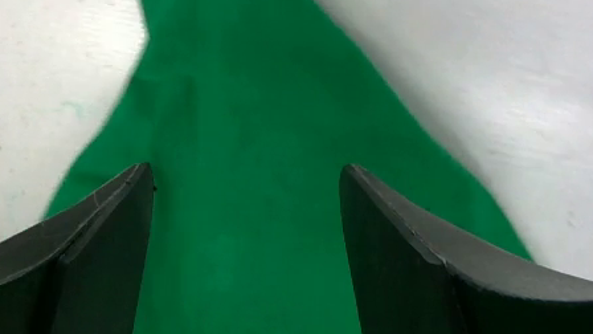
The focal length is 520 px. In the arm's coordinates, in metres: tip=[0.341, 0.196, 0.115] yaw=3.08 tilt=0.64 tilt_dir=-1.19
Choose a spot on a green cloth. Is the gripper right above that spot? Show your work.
Green cloth: pixel (249, 101)
Spot straight below the gripper: (314, 88)
Error right in the picture: about -0.031 m
Error up in the picture: about -0.008 m
Picture right, in the arm's axes = (cos(yaw), sin(yaw)) = (cos(3.08), sin(3.08)) = (-0.998, 0.062)
Picture up, in the arm's axes = (-sin(yaw), cos(yaw)) = (-0.062, -0.998)
Move = error right * picture right + error up * picture up = -0.031 * (-0.998, 0.062) + (-0.008) * (-0.062, -0.998) = (0.031, 0.006) m
Target = tip + move = (0.341, 0.196) + (0.031, 0.006) = (0.372, 0.202) m
Length of the move = sqrt(0.031^2 + 0.006^2) = 0.032 m
Lined up (within 0.02 m)? 0.032 >= 0.02, so no
